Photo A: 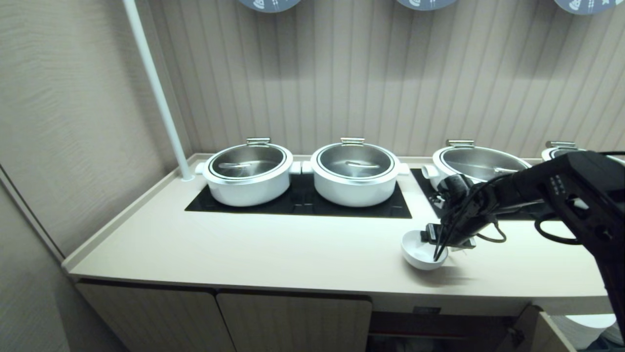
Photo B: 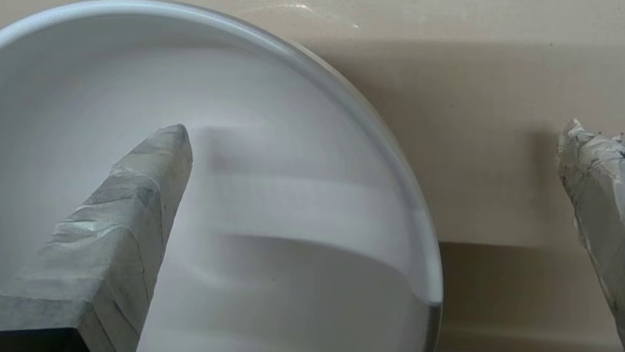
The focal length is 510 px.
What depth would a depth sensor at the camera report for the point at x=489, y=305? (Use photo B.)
16.2 centimeters

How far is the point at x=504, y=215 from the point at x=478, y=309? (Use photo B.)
3.5 centimeters

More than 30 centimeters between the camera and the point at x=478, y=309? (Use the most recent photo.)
Nope

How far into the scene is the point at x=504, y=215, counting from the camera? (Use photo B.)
15.0 centimeters

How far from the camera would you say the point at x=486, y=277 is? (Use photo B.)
15.9 centimeters

